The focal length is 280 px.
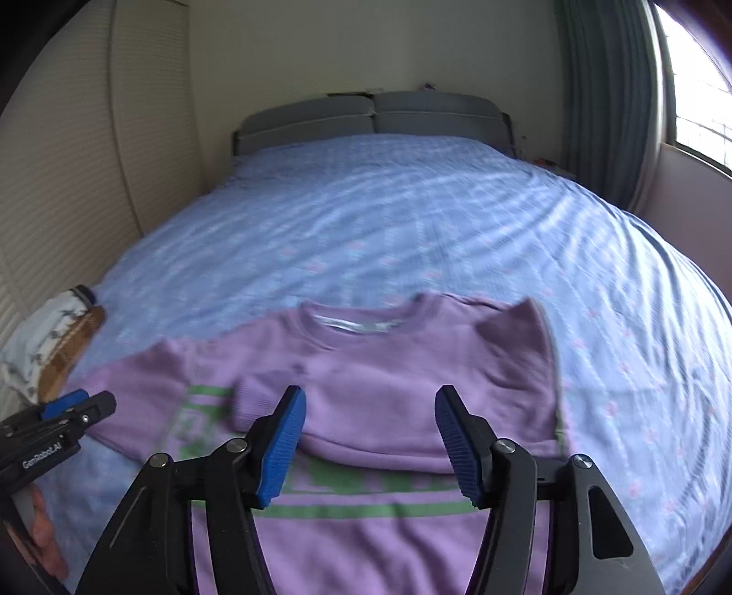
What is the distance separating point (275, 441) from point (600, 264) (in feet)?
1.71

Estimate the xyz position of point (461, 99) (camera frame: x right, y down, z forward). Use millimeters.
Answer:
(605, -1420, 1382)

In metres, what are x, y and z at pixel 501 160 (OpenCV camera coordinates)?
(0.630, -0.740, 1.100)

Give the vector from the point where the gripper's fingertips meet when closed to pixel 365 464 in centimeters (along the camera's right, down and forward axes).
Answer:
(-0.4, 6.6, 4.5)

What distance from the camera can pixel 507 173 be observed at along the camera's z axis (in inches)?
35.27

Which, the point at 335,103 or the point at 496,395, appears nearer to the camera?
the point at 496,395

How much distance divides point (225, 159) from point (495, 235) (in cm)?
216.9

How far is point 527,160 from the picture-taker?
5.783ft

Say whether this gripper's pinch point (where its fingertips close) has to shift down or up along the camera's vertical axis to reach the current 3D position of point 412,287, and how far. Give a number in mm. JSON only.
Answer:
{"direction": "up", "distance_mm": 69}

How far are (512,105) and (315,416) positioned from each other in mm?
2391

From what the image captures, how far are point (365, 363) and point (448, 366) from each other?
2.91 inches

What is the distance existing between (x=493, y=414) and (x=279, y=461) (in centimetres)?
17.5

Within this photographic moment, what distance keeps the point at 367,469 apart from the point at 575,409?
0.626 ft

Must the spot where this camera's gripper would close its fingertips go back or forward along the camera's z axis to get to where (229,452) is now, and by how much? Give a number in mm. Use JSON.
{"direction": "back", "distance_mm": 61}

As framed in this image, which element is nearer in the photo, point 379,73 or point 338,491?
point 338,491

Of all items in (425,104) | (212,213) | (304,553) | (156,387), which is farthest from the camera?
(425,104)

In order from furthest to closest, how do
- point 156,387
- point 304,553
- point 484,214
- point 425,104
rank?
point 425,104 > point 484,214 > point 156,387 > point 304,553

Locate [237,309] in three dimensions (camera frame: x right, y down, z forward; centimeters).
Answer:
(-16.4, -0.7, 32.2)

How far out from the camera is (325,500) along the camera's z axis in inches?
6.62

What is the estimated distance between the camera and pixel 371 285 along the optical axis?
33.7 cm

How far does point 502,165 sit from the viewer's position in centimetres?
105.5

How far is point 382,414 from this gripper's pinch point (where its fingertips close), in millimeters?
80

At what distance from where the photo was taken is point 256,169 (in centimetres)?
120.1

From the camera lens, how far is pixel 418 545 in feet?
0.46

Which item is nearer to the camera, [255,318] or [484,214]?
[255,318]

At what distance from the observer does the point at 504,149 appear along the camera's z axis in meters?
1.45

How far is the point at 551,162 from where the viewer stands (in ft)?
5.61
